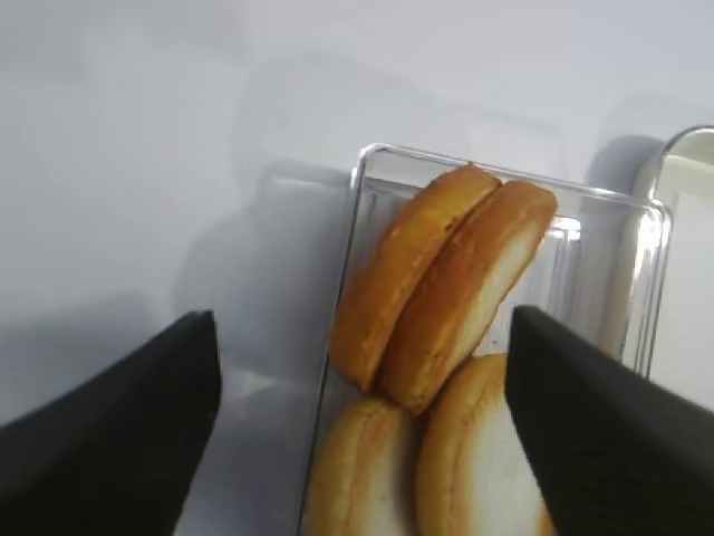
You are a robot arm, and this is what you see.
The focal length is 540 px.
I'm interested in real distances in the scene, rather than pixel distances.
Please compute the straight-line distance between point column 84, row 307 and point column 166, row 193. -> It's about 6.0 centimetres.
Please compute the straight-line distance between point column 491, row 370 and point column 392, row 101. -> It's about 13.3 centimetres.
Please compute the straight-line distance between point column 629, row 222 and point column 657, row 377. -> It's about 8.2 centimetres.
